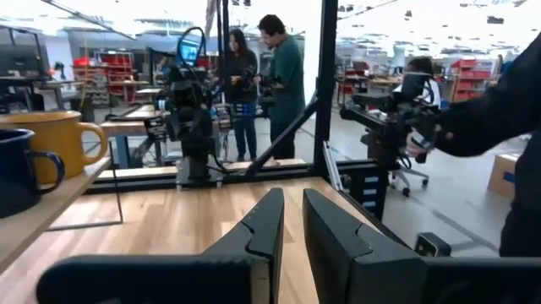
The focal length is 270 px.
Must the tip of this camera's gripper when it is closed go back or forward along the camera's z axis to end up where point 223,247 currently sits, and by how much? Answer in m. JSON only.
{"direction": "back", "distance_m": 0.048}

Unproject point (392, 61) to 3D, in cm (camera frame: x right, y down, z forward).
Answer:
(215.7, -167.8, 488.1)

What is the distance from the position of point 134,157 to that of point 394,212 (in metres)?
2.182

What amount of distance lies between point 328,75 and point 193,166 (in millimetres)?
452

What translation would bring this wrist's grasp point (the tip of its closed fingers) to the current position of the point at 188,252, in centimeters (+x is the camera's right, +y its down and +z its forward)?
(-16.1, 15.7, 38.1)

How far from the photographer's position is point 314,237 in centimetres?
8.9

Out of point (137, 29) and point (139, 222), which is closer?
point (139, 222)

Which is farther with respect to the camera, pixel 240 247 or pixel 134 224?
pixel 134 224

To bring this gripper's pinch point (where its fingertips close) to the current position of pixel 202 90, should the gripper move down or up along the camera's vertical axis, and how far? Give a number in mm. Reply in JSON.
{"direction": "up", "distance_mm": 163}

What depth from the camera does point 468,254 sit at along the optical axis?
1.882m

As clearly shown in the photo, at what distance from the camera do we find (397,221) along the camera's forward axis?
7.538 ft

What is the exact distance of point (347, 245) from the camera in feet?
0.209

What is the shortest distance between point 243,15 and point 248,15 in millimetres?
98

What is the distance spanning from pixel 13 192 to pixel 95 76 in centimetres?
511.2

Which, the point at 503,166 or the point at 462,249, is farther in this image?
the point at 503,166

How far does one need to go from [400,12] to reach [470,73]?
1645 mm

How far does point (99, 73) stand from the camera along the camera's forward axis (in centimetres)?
448.7

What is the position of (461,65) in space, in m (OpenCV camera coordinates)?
(3.318, -1.571, 4.762)

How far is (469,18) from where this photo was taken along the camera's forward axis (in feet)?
14.980

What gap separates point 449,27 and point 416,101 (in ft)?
16.631

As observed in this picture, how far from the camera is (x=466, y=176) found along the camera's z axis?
329.1 cm

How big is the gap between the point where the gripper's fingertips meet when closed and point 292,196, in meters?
0.616

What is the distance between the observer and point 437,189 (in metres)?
2.940

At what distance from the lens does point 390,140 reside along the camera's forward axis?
887 millimetres

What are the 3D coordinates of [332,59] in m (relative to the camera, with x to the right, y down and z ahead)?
(0.164, -0.260, 0.745)

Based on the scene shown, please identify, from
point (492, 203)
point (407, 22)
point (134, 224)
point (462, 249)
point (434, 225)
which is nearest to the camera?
point (134, 224)

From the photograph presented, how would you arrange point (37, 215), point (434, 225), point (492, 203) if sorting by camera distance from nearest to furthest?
point (37, 215) → point (434, 225) → point (492, 203)
